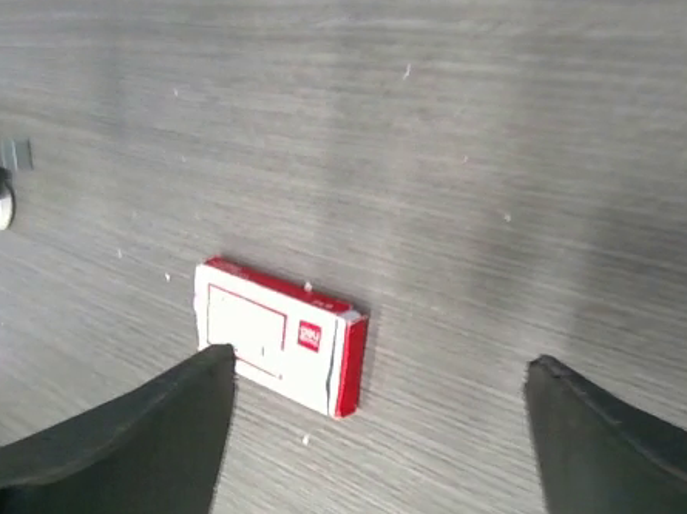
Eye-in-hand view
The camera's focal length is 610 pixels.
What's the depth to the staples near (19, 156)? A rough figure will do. about 12 in
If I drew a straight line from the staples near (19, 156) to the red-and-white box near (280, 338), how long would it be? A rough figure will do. about 8 in
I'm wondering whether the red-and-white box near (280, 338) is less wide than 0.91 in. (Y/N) N
